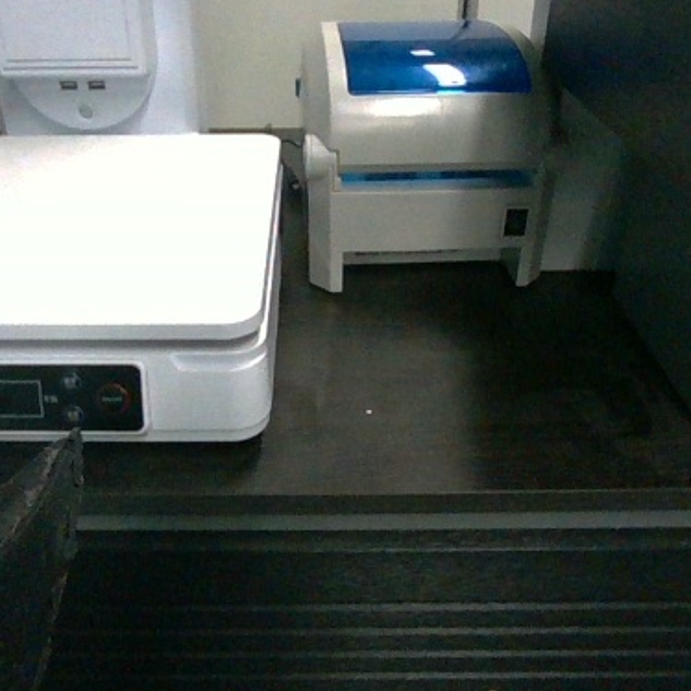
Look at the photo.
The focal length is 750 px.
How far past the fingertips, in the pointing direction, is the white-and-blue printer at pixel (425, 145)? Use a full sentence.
In the pointing direction, the distance still to close between the jaws and the white-and-blue printer at pixel (425, 145) is 15.7 inches.

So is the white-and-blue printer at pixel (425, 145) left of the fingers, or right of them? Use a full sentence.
To center on the white-and-blue printer at pixel (425, 145), the arm must translate right.

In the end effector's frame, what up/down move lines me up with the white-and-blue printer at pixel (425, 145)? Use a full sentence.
The gripper's vertical error to the white-and-blue printer at pixel (425, 145), expressed in its own frame, is 3.7 inches down.

